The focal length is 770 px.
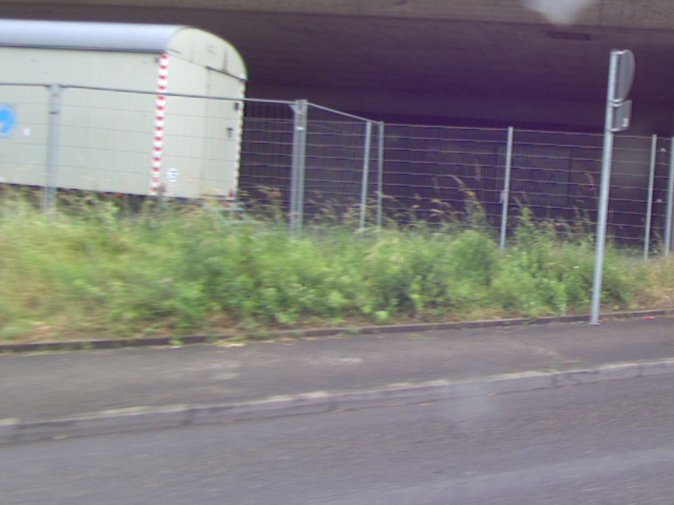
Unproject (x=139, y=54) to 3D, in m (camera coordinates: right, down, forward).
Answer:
(-2.70, -2.68, 11.42)

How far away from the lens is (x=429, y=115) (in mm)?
33549

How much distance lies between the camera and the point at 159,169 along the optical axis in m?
11.5

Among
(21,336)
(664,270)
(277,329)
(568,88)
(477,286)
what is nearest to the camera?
(21,336)

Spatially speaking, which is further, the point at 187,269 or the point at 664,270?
the point at 664,270

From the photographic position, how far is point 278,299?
813 cm

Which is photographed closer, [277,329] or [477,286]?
[277,329]

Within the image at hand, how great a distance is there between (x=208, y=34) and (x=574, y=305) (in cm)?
698

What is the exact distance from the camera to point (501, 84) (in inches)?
952

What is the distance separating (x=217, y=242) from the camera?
8185 mm

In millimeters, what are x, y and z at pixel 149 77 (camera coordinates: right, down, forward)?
(-2546, -2373, 11385)

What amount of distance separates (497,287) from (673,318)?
2.25 metres

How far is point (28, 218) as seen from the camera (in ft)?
29.6

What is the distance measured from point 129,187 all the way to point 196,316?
2.98m

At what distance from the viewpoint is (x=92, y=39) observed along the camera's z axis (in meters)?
11.7

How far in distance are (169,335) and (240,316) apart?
26.6 inches

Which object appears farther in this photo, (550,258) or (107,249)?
(550,258)

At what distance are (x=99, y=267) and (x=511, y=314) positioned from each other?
4346mm

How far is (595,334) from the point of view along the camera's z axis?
26.0 ft

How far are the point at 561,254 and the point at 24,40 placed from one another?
27.3 feet

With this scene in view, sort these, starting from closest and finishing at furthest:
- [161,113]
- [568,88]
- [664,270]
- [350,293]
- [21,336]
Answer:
[21,336] → [350,293] → [664,270] → [161,113] → [568,88]

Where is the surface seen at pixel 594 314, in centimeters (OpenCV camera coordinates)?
(314, 74, 903)

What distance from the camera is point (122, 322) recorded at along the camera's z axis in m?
7.47
